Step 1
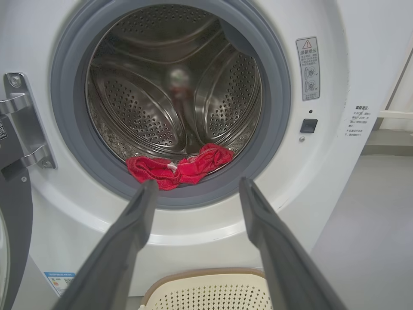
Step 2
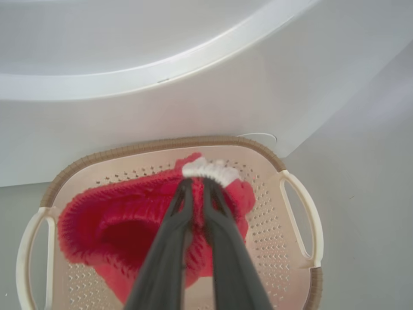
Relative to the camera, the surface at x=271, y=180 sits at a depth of 0.253 m.
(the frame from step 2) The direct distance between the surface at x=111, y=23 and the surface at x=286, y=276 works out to 0.285 m.
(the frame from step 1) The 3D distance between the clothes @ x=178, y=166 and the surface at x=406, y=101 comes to 1.548 m.
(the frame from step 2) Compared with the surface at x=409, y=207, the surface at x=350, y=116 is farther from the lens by 0.073 m.
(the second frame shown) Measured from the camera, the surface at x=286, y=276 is 0.230 m away.
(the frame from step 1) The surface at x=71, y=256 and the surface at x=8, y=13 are 0.391 m apart.
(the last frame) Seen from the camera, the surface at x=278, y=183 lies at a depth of 0.246 m.
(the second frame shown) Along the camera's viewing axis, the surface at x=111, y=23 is 0.135 m out.
